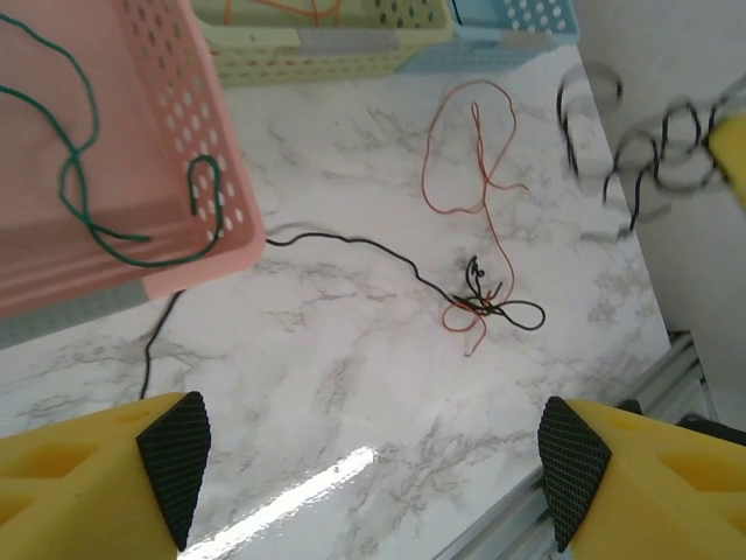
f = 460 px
> 12 centimetres forward along the gripper axis — would that still leave it short of the green basket at 268,43?
a: No
b: Yes
b: Yes
> How far ahead along the tool axis is the blue basket at 501,34 from the TCP?
a: 153.0 centimetres
b: 75.8 centimetres
c: 308.5 centimetres
d: 37.6 centimetres
d: 37.6 centimetres
> How far does the TCP still need to travel forward to reach the level of the pink basket at 141,51?
a: 40.3 centimetres
b: 23.9 centimetres
c: 67.9 centimetres
b: 23.9 centimetres
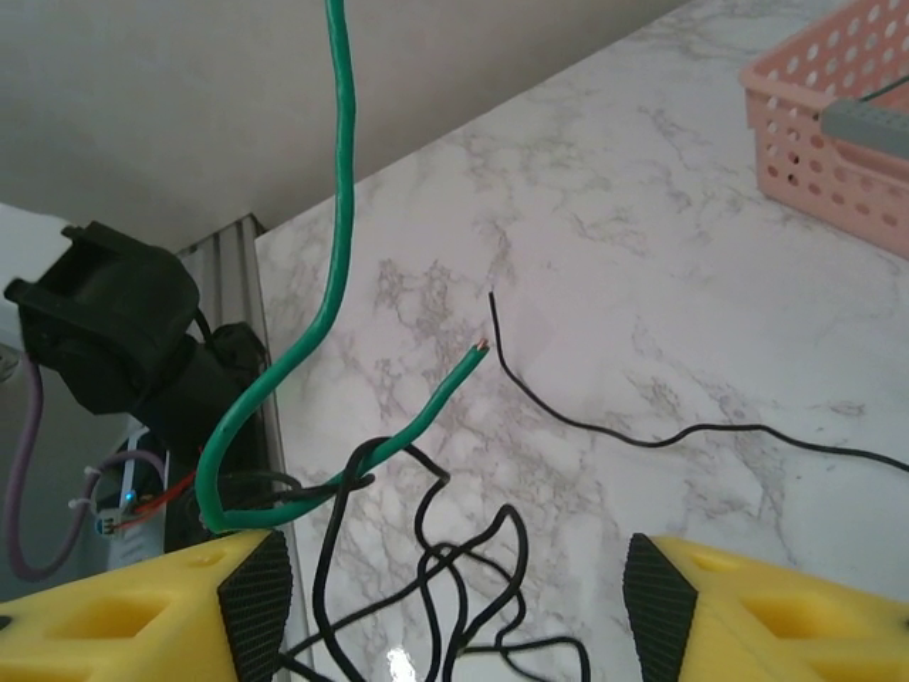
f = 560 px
> 13 centimetres forward along the gripper axis — would that still leave it short of the pink basket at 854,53?
a: Yes
b: No
a: Yes
